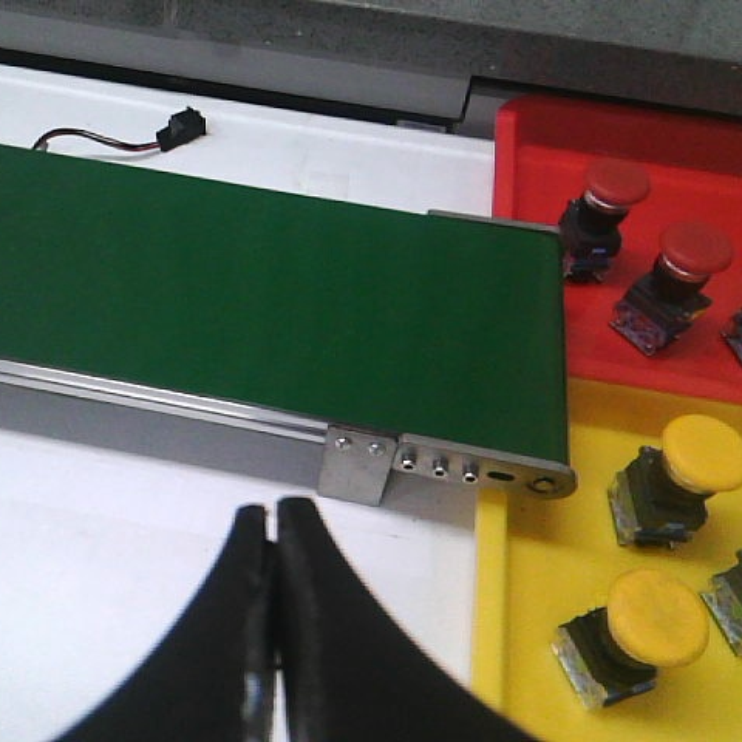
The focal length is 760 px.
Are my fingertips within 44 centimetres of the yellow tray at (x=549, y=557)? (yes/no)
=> yes
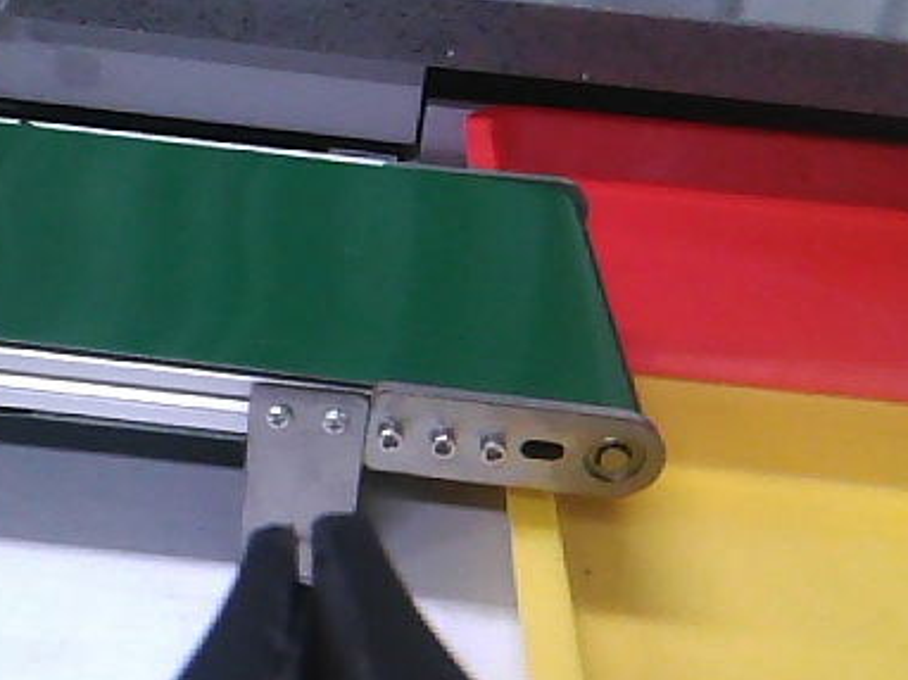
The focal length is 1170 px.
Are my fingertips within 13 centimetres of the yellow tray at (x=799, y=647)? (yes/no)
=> no
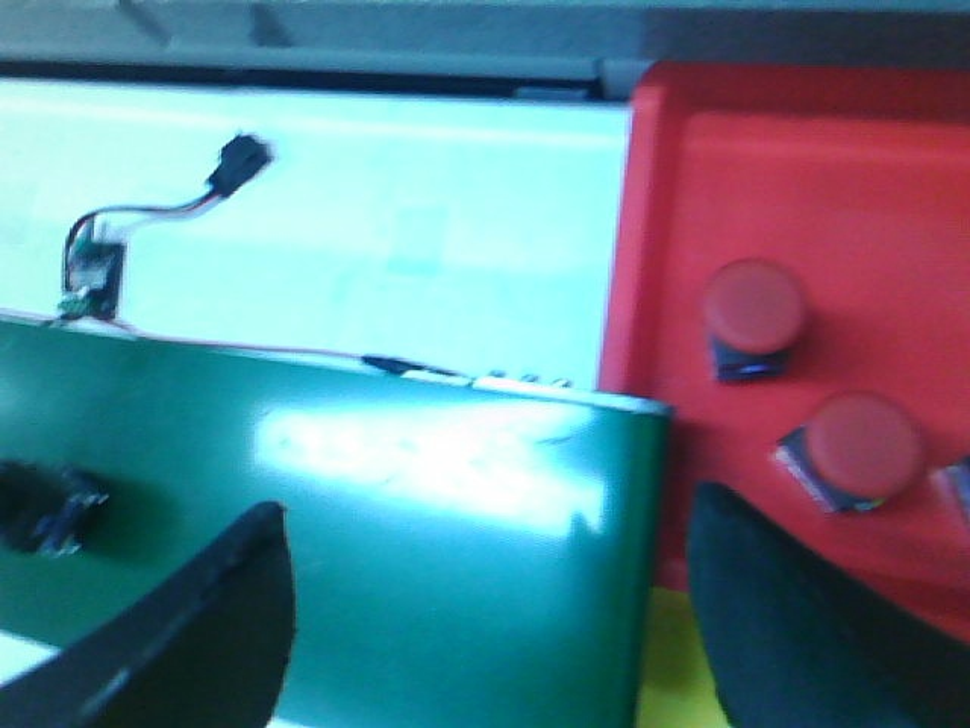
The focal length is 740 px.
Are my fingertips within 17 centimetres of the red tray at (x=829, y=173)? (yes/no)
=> no
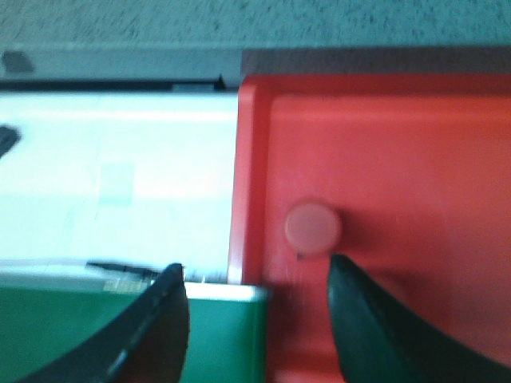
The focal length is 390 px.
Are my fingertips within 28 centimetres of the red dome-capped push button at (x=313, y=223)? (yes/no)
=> yes
